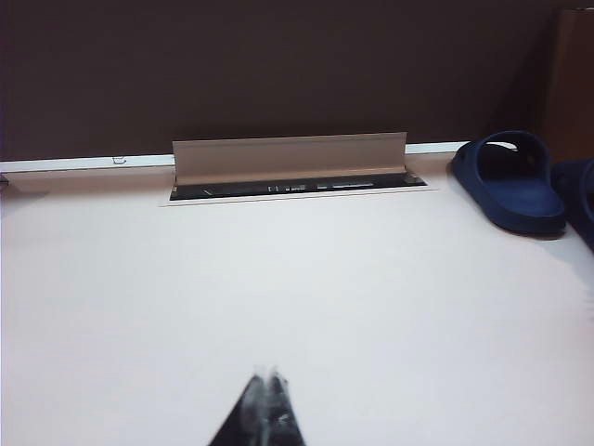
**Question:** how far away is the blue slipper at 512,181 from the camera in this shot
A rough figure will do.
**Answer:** 55 cm

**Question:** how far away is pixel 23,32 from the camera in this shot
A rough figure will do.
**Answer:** 56 cm

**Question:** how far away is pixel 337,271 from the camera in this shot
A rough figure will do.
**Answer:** 42 cm

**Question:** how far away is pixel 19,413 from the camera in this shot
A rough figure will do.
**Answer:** 28 cm

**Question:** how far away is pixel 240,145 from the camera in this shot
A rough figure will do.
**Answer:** 64 cm

